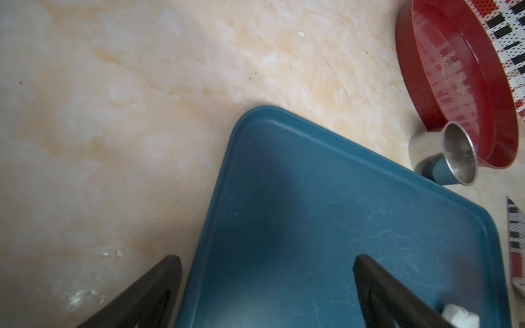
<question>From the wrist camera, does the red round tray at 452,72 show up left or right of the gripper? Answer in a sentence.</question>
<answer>Horizontally, the red round tray at 452,72 is offset from the gripper to the right.</answer>
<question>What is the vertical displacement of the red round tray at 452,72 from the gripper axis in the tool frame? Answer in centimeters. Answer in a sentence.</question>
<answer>The tool-frame vertical offset from the gripper line to the red round tray at 452,72 comes out to 7 centimeters up.</answer>
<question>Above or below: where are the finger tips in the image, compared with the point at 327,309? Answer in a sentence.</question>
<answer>In the image, the finger tips are above the point at 327,309.</answer>
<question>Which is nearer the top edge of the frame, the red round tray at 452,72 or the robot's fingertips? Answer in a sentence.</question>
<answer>The red round tray at 452,72 is nearer the top of the frame than the robot's fingertips.</answer>
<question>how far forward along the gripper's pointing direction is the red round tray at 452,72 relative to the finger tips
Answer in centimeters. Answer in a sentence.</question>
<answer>Along where the gripper points, the separation between its tips and the red round tray at 452,72 is 29 centimeters.</answer>
